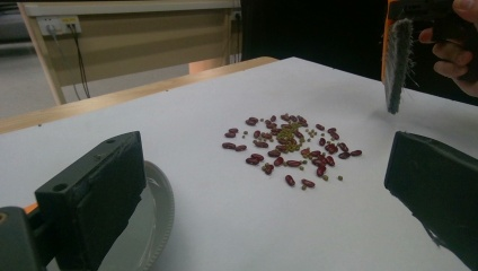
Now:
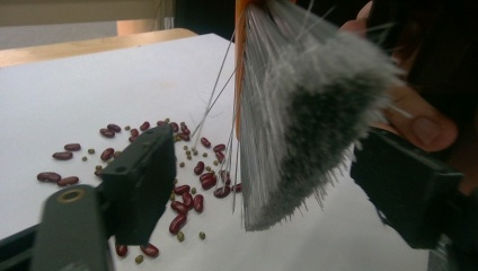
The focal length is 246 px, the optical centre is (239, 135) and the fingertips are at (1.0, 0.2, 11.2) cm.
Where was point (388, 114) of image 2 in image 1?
out of view
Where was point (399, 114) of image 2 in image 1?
out of view
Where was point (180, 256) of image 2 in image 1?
[330, 188]
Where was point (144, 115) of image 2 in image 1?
[270, 112]
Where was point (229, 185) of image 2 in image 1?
[348, 151]
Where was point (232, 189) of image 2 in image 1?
[351, 154]
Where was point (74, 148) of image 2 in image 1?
[235, 131]
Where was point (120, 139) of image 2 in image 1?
[260, 126]
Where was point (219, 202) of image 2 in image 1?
[344, 161]
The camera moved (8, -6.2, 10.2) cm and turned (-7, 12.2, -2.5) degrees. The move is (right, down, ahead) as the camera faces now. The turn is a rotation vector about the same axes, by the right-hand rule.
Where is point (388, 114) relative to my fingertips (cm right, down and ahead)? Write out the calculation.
Match in image 1: out of view, so can't triangulate
Depth ≈ 12.3 cm
Right of the camera = (x - centre x) × depth / focal length = (388 - 239) × 12.3 / 246 = 7.5 cm
Down from the camera = (y - centre y) × depth / focal length = (114 - 135) × 12.3 / 246 = -1.1 cm
From the fingertips = (right, down, depth) - fingertips = (7.5, -1.1, 12.3) - (1.0, 0.2, 11.2) = (6.5, -1.3, 1.1) cm
If I closed now, would that point be between the fingertips? no
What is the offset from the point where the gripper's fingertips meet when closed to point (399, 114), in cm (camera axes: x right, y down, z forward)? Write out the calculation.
Match in image 1: out of view, so can't triangulate
Depth ≈ 11.7 cm
Right of the camera = (x - centre x) × depth / focal length = (399 - 239) × 11.7 / 246 = 7.6 cm
Down from the camera = (y - centre y) × depth / focal length = (114 - 135) × 11.7 / 246 = -1.0 cm
From the fingertips = (right, down, depth) - fingertips = (7.6, -1.0, 11.7) - (1.0, 0.2, 11.2) = (6.6, -1.2, 0.5) cm
If I closed now, would that point be between the fingertips? no
